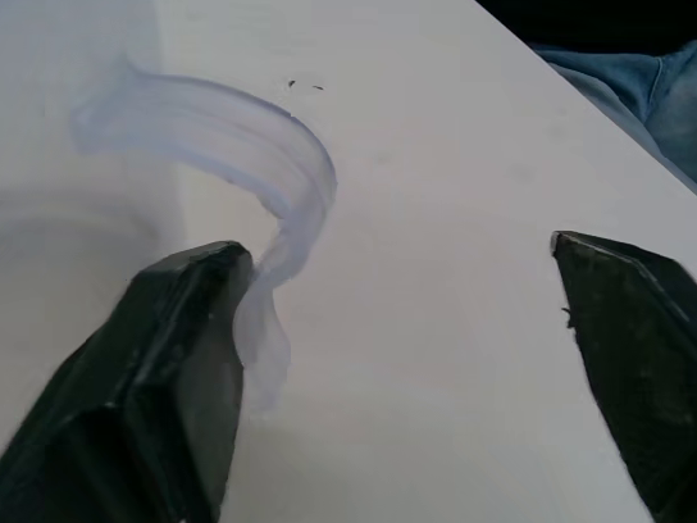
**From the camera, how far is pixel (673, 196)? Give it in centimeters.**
~23.1 cm.

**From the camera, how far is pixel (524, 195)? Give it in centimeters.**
~21.3 cm.

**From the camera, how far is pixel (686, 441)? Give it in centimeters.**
~6.0 cm.

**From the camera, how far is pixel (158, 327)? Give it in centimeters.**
~6.4 cm.

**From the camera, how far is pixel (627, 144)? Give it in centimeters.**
~25.6 cm.

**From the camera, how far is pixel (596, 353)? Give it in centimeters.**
~7.9 cm.

